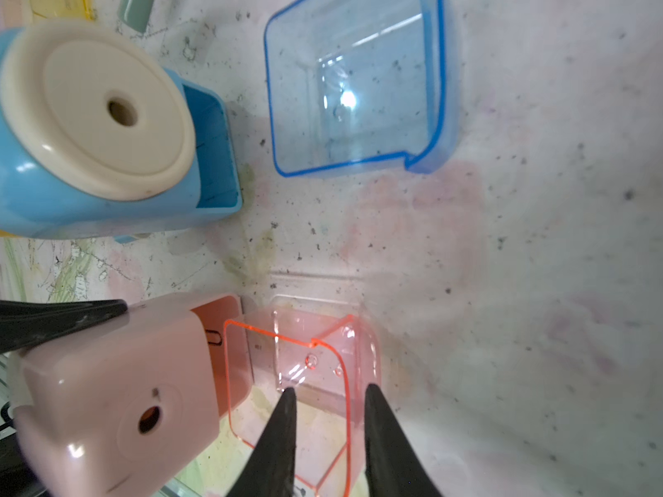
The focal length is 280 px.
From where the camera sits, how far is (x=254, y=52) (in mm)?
129

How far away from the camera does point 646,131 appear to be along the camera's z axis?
0.240 feet

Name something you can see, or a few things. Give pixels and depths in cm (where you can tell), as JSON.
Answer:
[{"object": "worktop", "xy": [537, 257], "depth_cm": 8.8}, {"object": "loose blue tray", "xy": [354, 94], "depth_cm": 10.9}, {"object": "clear red tray", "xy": [321, 344]}, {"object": "blue sharpener", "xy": [62, 129], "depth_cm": 7.1}]

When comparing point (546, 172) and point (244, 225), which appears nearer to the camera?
point (546, 172)

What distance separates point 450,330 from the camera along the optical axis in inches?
4.04

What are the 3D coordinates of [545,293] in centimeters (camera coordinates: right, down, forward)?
(6.7, 1.3, 8.8)

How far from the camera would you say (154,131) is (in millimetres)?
90

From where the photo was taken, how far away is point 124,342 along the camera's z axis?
0.321 ft

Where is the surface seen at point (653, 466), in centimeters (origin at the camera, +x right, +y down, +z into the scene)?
(9.1, 5.8, 8.1)

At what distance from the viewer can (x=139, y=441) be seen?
3.86 inches

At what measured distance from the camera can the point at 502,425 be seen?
98mm

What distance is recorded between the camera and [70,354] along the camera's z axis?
0.294 feet

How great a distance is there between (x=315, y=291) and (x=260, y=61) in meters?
0.10

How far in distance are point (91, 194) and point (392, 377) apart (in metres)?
0.12

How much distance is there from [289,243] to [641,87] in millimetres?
123

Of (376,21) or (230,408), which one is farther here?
(230,408)

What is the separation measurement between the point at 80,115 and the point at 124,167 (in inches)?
0.60

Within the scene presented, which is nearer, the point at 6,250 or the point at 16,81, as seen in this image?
the point at 16,81
